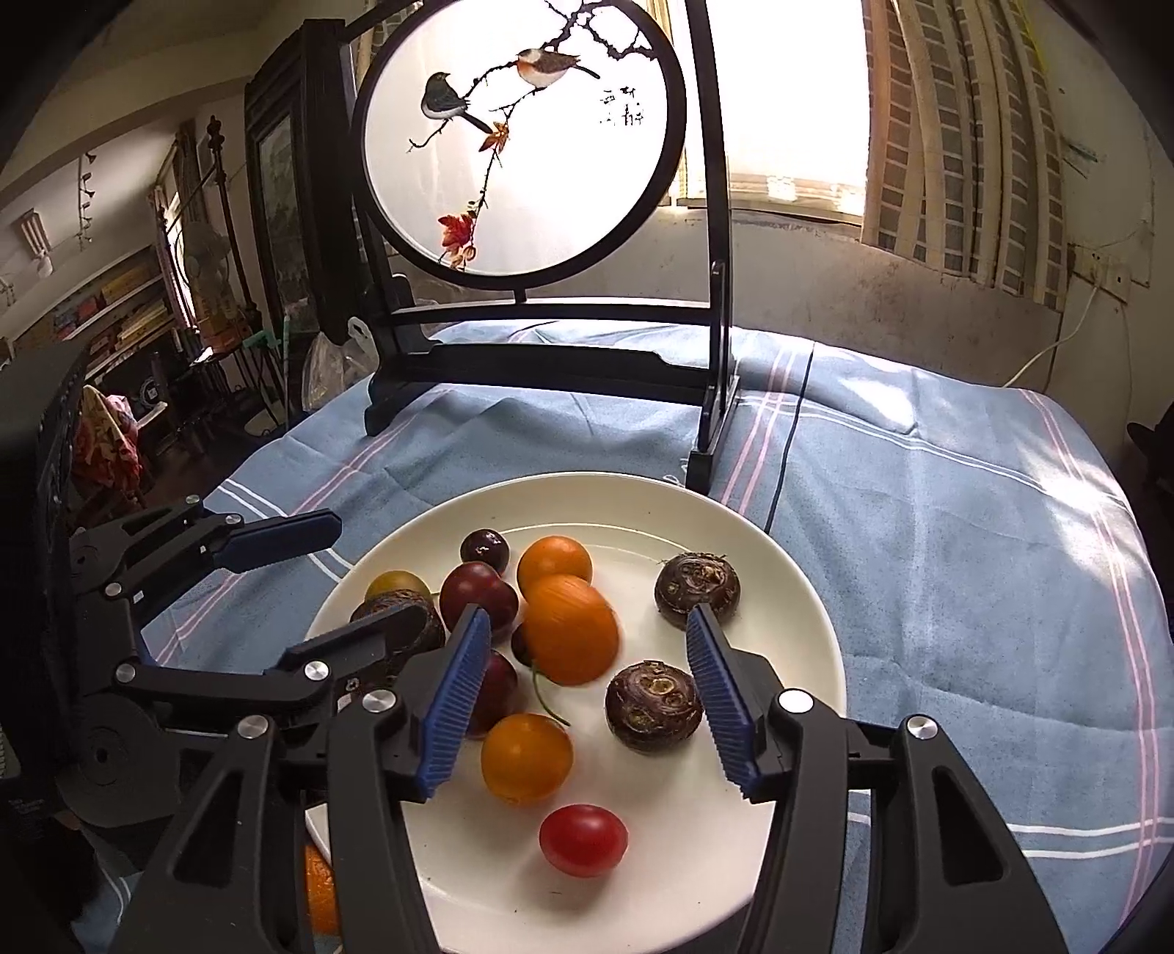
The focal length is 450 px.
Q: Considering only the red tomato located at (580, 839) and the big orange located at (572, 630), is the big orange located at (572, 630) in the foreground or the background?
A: the background
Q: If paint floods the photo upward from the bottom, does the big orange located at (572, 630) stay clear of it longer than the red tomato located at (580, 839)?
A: yes
